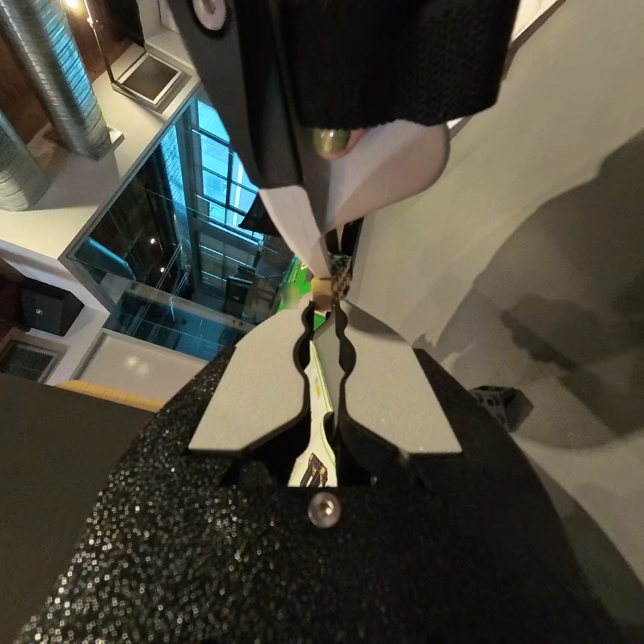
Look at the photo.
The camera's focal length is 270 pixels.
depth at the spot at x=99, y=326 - 3.330 m.
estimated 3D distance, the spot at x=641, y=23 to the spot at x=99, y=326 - 4.318 m.
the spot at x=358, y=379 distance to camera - 0.083 m.
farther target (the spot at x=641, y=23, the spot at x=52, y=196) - The spot at x=52, y=196.
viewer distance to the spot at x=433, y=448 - 0.064 m.
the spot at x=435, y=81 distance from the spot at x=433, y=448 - 0.083 m.
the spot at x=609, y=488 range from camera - 0.082 m.
